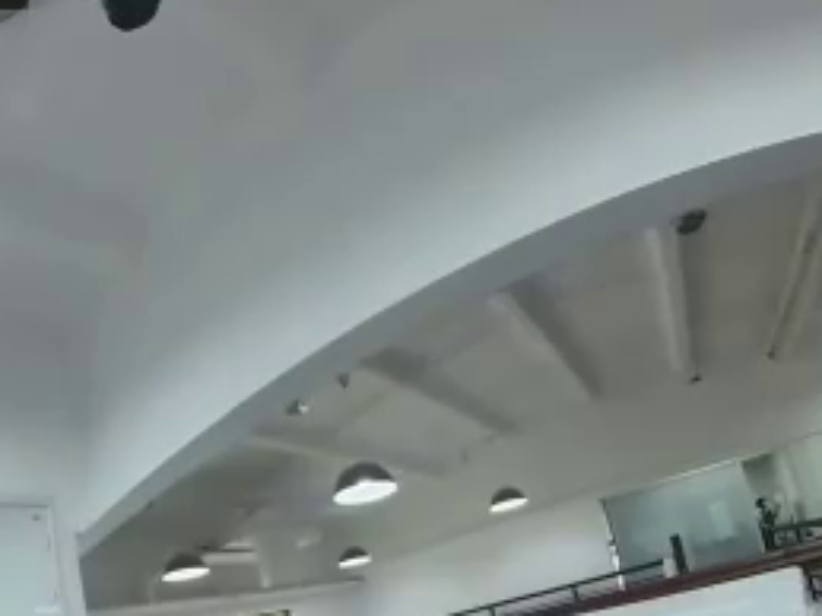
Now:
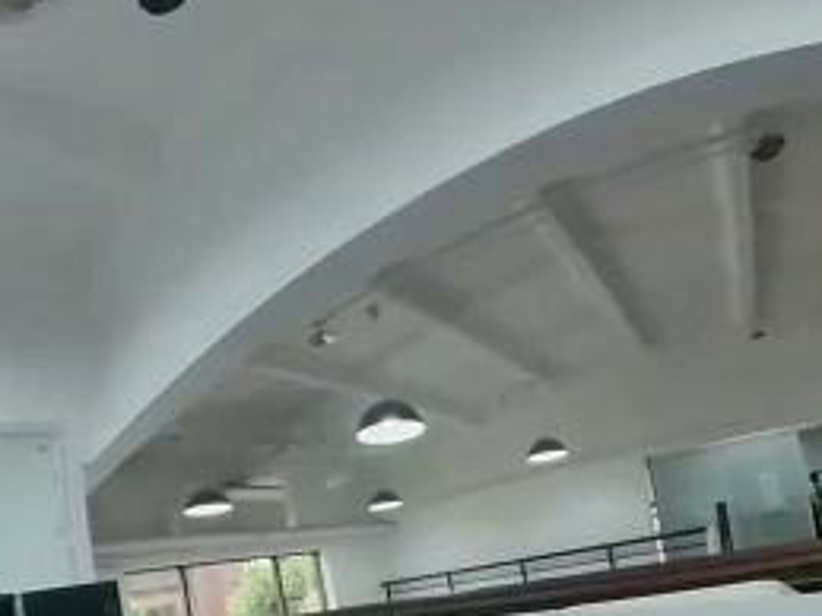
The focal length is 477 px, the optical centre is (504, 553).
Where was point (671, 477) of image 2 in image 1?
[627, 515]
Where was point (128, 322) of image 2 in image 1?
[120, 398]
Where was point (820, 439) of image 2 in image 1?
[763, 468]
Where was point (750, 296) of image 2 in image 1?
[686, 344]
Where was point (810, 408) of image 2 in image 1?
[752, 439]
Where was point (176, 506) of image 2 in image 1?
[153, 572]
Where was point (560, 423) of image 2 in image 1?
[518, 473]
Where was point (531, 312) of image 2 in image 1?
[486, 372]
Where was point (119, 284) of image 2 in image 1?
[107, 361]
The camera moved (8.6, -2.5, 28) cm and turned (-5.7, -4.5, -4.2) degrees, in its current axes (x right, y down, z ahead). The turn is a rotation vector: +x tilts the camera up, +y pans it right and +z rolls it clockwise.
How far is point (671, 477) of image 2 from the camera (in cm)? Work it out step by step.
In image 1: (627, 515)
Lens distortion: small
With the camera's turn undone = (627, 515) rotated by (5.7, 4.5, 4.2) degrees = (674, 476)
Shift in x = 674 - 671 = 3 px, too small to triangulate
Estimated depth ~ 679.6 cm
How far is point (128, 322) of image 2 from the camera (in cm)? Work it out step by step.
In image 1: (120, 398)
Lens distortion: too large to triangulate
Estimated depth ~ 219.6 cm
